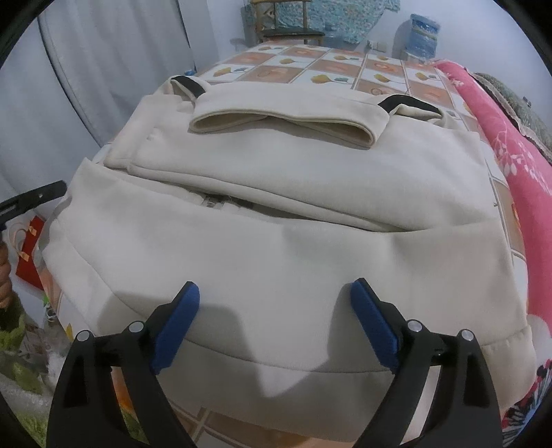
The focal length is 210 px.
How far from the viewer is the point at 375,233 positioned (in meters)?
0.126

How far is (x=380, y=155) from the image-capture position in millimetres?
149

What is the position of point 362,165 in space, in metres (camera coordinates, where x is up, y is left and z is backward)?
(0.047, -0.068, -0.145)

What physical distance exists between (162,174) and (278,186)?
108mm

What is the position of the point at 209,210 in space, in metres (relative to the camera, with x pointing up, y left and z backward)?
(0.013, 0.045, -0.145)

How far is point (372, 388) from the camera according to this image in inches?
3.16

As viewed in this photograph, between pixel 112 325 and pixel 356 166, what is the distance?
0.692ft

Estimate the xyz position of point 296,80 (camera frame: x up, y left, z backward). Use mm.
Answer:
(242, -39, -285)

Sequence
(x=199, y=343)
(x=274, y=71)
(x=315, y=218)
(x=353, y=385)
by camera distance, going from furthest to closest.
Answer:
1. (x=274, y=71)
2. (x=315, y=218)
3. (x=199, y=343)
4. (x=353, y=385)

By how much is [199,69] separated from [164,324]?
6.801 feet

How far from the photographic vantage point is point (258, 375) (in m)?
0.093

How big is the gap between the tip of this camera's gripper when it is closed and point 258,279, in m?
0.013

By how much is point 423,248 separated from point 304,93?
0.623 feet

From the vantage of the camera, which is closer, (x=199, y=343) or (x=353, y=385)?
(x=353, y=385)

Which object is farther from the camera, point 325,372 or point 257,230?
point 257,230

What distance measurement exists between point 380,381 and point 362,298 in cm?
5.1

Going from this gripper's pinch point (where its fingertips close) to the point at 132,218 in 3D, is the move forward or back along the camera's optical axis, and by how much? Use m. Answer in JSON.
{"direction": "forward", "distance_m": 0.023}

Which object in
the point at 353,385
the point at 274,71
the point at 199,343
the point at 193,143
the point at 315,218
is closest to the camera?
the point at 353,385

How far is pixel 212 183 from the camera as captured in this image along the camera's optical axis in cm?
14.9

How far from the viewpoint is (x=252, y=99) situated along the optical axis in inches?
7.45

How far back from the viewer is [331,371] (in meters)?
0.090

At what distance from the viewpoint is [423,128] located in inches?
6.50

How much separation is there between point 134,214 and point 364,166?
19.1 cm

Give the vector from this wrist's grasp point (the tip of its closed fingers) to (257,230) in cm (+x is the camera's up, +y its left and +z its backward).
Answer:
(3.5, 1.1, -0.9)

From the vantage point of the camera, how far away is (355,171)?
142mm

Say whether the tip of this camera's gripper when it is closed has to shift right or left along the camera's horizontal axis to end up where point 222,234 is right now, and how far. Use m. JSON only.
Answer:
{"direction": "left", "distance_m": 0.035}
